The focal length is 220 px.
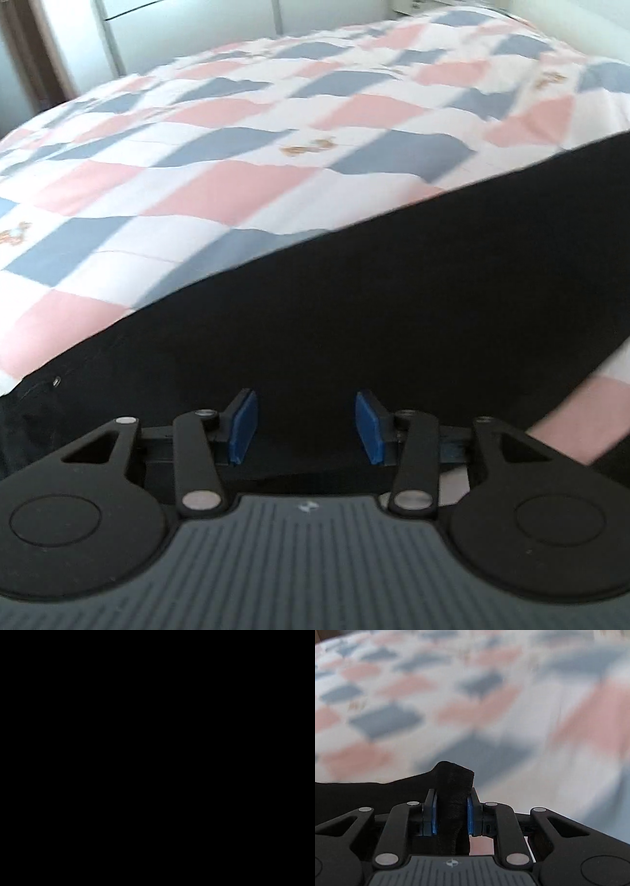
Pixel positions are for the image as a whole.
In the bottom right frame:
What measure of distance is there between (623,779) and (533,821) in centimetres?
16.6

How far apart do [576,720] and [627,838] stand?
0.496 feet

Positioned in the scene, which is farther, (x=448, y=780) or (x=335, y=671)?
(x=335, y=671)

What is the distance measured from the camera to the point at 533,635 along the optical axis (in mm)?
541

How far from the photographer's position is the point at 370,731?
43.1cm

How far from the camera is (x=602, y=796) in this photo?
196 millimetres

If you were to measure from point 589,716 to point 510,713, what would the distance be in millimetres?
127

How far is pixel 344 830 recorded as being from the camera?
0.073 m

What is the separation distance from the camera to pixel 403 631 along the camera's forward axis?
0.879 meters

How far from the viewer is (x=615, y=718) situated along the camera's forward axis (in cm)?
22.0

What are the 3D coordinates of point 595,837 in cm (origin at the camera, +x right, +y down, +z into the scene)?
(4.3, 2.8, 6.6)

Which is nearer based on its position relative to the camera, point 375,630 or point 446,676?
point 446,676

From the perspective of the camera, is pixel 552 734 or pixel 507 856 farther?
pixel 552 734

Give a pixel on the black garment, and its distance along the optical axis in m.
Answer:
(453, 780), 0.144 m

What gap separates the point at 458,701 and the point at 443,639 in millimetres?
419

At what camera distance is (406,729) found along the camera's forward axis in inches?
16.58

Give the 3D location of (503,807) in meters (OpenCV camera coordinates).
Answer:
(0.014, 0.022, 0.097)

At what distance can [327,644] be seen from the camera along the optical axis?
3.289 ft
